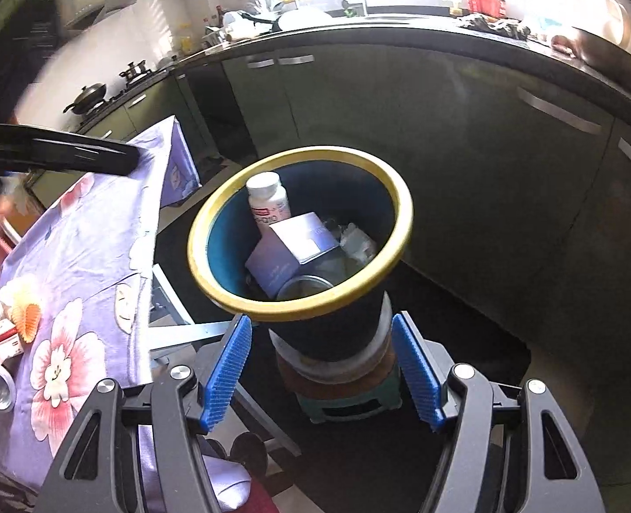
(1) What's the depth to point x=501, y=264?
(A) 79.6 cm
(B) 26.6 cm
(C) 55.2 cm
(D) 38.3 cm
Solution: C
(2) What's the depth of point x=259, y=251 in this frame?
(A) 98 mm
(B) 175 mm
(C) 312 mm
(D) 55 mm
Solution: C
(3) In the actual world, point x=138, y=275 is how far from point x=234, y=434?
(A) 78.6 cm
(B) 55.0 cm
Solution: A
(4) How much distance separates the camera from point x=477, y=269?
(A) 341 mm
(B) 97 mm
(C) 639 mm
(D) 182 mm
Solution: C
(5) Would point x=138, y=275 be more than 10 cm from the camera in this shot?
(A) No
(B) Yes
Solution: B
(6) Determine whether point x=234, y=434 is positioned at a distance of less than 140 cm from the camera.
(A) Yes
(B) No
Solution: A
